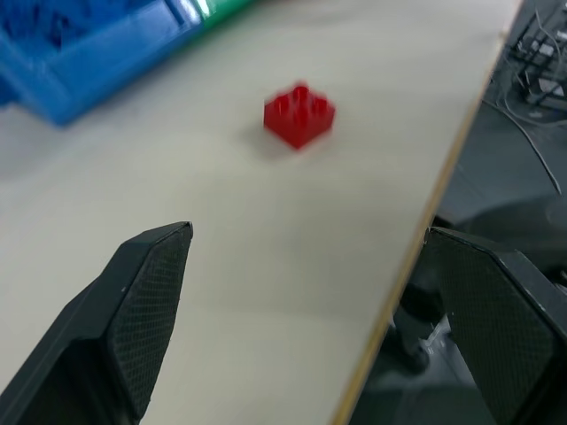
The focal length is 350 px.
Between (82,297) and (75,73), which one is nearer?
(82,297)

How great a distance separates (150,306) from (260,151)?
0.487 feet

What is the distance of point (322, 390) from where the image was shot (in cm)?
12.7

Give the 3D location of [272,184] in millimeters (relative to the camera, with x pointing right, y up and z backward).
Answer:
(-6, 16, -193)

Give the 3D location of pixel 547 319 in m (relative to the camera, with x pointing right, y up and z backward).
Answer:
(0.047, -0.019, -0.060)

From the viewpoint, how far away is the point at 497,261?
72 millimetres

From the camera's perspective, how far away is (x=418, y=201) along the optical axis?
18.6 cm

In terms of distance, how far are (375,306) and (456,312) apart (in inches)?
2.57

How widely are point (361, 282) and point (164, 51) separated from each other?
7.41 inches

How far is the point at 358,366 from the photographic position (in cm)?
13.5

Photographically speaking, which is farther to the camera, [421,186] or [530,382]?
[421,186]

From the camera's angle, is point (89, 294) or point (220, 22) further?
point (220, 22)

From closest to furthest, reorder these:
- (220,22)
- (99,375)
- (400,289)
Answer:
(99,375), (400,289), (220,22)

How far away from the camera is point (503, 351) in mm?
68

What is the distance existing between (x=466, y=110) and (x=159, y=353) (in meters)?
0.241

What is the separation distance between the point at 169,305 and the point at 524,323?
0.075m

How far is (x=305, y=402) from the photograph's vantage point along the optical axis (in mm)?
124

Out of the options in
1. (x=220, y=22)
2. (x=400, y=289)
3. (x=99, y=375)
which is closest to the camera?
(x=99, y=375)

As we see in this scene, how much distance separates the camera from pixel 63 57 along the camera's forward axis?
182 mm

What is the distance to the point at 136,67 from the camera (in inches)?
8.23

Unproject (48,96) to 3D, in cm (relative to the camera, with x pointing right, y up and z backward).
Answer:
(-12.3, 6.2, -18.1)

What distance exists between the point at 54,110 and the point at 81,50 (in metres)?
0.037

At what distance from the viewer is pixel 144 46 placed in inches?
8.32
